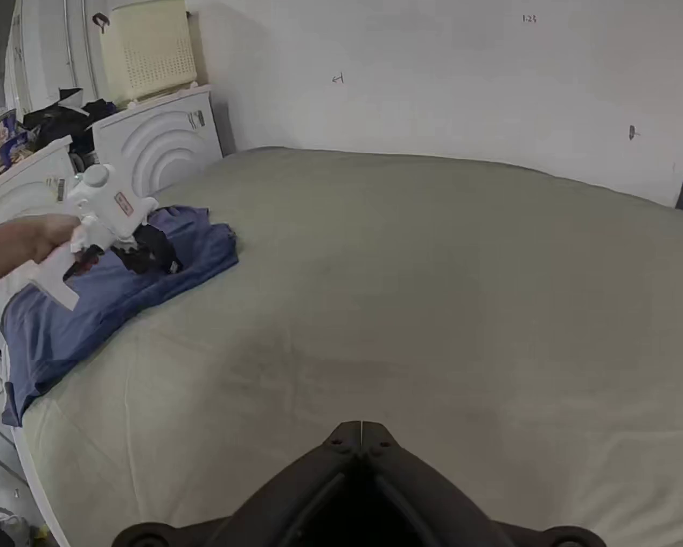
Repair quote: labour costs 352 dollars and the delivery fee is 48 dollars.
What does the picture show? A wide-angle view over a surface covered in greenish-beige cloth, with a hand holding a white device above blue fabric on the left and dark gripper jaws at the bottom.
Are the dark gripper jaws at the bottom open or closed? The tips of the jaws are closed together.
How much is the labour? The labour costs 352 dollars.
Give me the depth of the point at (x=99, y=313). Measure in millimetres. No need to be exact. 399 millimeters
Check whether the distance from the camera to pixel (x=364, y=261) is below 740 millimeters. yes
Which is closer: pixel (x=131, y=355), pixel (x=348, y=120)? pixel (x=131, y=355)
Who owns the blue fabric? Can't tell from the photo.
